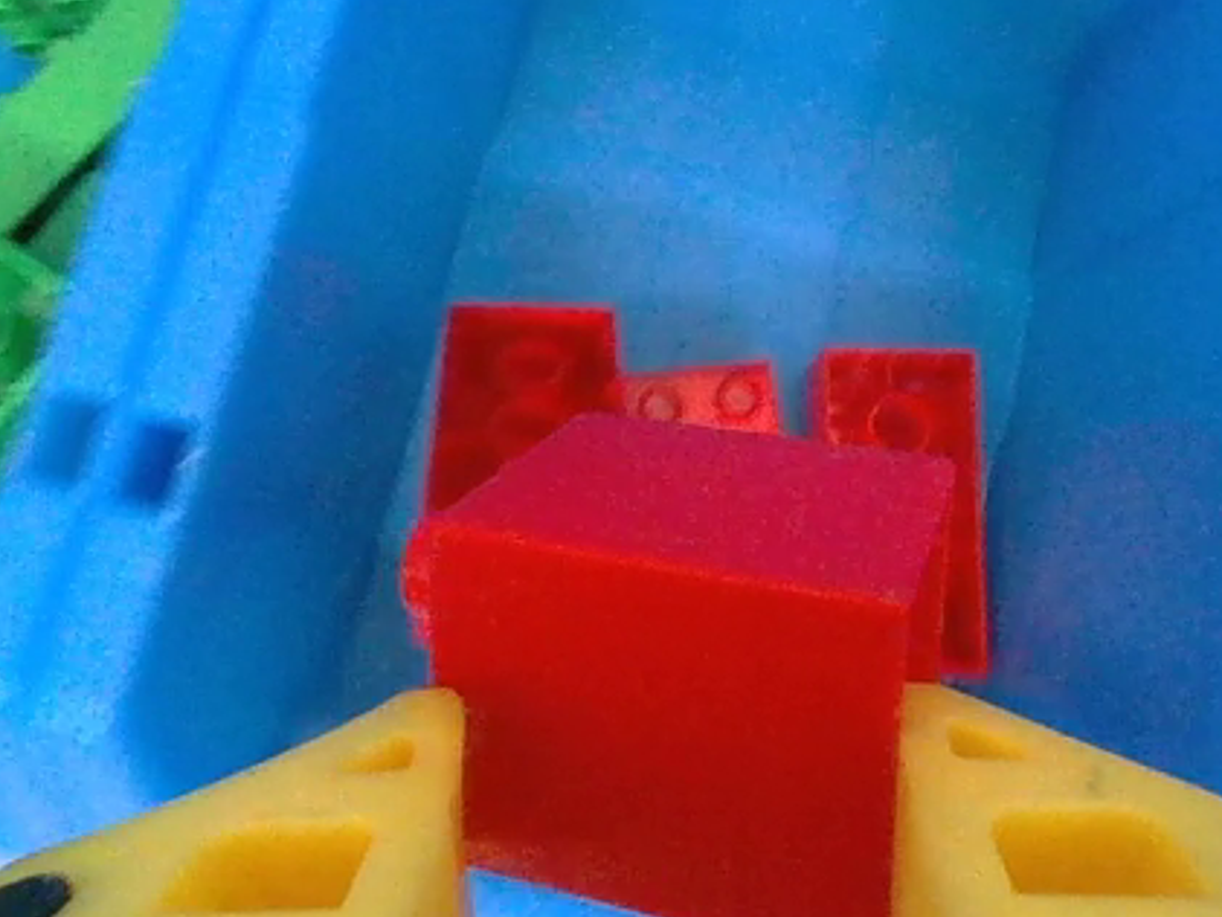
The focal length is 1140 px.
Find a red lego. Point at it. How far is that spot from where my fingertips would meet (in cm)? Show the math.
Where the fingertips would meet: at (678, 755), depth ≈ 9.3 cm
Red lego: at (683, 616), depth ≈ 8.3 cm
Ahead = object depth − fingertip depth = 8.3 − 9.3 = -1.0 cm
Right of the fingertips ≈ 0.0 cm
Down from the fingertips ≈ -1.4 cm
Distance = √(ahead² + right² + down²) = √((-1.0)² + 0.0² + (-1.4)²) = 1.7 cm
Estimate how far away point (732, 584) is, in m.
0.082
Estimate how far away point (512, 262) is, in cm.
25.1
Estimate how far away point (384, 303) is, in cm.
19.9
